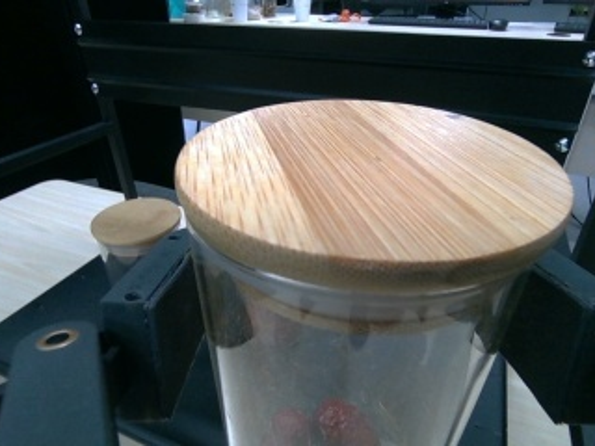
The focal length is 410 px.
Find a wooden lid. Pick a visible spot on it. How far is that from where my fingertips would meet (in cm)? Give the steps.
Where the fingertips would meet: pixel (338, 246), depth ≈ 11.2 cm
Wooden lid: pixel (348, 194), depth ≈ 5.5 cm
Ahead = object depth - fingertip depth = 5.5 - 11.2 = -5.7 cm
Right of the fingertips ≈ -0.3 cm
Down from the fingertips ≈ -1.0 cm
Straight-line distance = sqrt(ahead^2 + right^2 + down^2) = sqrt((-5.7)^2 + (-0.3)^2 + (-1.0)^2) = 5.8 cm
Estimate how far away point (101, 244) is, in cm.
29.8
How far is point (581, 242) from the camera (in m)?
0.165
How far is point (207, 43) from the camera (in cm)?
31.0
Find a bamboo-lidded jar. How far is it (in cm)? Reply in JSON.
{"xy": [374, 209], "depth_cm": 5.2}
